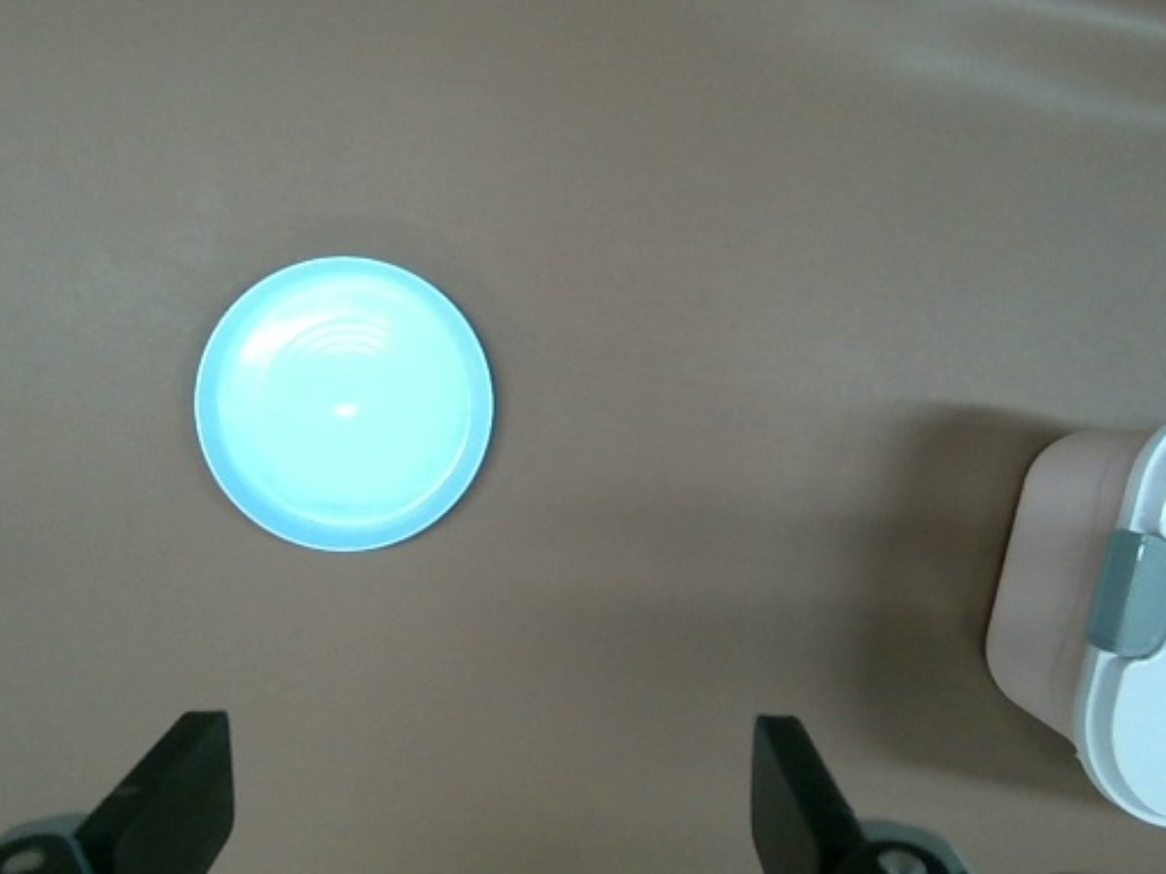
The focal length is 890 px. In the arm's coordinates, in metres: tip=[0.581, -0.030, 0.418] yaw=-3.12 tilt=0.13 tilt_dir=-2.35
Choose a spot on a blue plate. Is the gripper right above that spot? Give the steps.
Blue plate: at (344, 387)
Spot straight below the gripper: (474, 527)
Error right in the picture ≈ -0.081 m
Error up in the picture ≈ 0.093 m
Picture right, in the arm's axes = (cos(yaw), sin(yaw)) = (cos(-3.12), sin(-3.12)) = (-1.000, -0.022)
Picture up, in the arm's axes = (-sin(yaw), cos(yaw)) = (0.022, -1.000)
Move = error right · picture right + error up · picture up = -0.081 · (-1.000, -0.022) + 0.093 · (0.022, -1.000) = (0.083, -0.091) m
Target = tip + move = (0.581, -0.030) + (0.083, -0.091) = (0.664, -0.121) m
Distance to move = √(0.083² + (-0.091)²) = 0.123 m
Lined up (within 0.02 m)? 0.123 ≥ 0.02, so no
